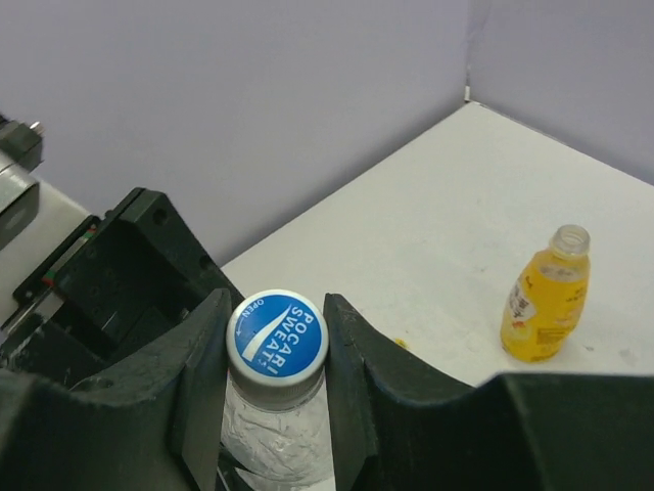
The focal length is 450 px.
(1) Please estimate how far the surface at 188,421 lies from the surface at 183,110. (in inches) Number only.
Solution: 21.9
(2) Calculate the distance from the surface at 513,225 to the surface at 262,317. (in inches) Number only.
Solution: 25.6
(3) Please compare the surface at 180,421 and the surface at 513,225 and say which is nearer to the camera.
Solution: surface at 180,421
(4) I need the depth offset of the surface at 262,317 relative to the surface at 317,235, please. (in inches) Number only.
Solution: -24.9
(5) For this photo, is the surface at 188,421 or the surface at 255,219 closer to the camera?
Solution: surface at 188,421
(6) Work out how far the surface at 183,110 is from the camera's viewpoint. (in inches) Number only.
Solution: 22.3
